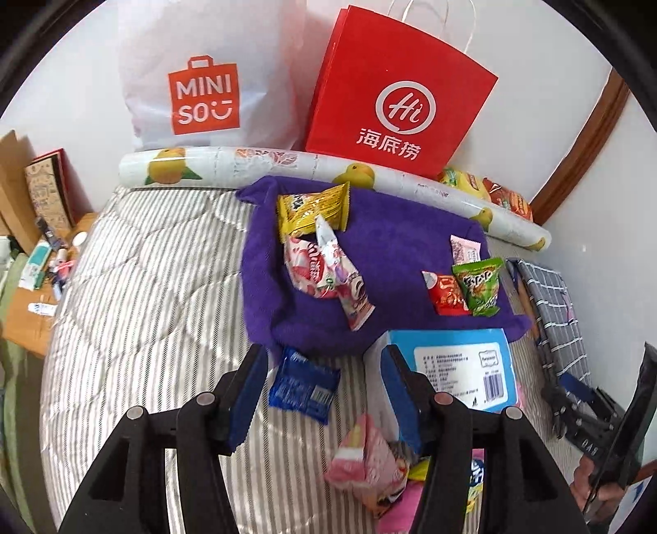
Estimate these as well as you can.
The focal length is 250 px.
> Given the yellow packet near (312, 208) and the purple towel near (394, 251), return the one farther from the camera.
Farther: the purple towel
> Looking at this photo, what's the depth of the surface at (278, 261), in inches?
That's 9.5 in.
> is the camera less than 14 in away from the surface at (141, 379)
yes
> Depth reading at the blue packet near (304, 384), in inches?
Its depth is about 7.3 in.
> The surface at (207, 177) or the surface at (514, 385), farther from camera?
the surface at (207, 177)
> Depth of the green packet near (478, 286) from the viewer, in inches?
About 11.0 in from the camera.
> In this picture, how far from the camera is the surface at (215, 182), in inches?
11.2 in.
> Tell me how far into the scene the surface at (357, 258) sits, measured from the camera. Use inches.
Depth: 11.7 in.
